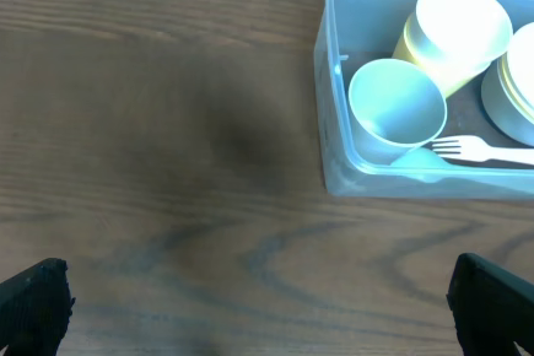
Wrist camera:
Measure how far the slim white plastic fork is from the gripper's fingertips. The slim white plastic fork is located 343 millimetres from the end effector's fingertips.
